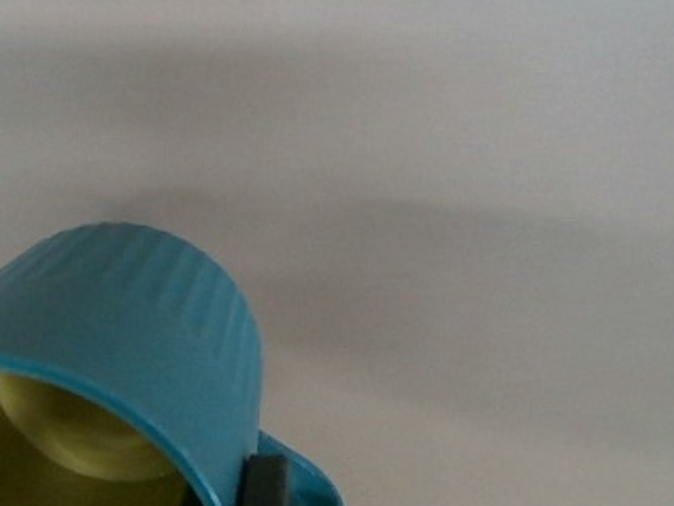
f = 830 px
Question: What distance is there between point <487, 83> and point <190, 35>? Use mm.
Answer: Just about 101 millimetres.

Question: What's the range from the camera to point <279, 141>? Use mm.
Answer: Approximately 283 millimetres.

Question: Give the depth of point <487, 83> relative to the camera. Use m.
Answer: Point <487, 83> sits about 0.273 metres away.

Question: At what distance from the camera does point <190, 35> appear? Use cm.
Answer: It's 27.3 centimetres away.

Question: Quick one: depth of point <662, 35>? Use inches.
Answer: Somewhere near 10.4 inches.

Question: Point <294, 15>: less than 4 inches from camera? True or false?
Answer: False.

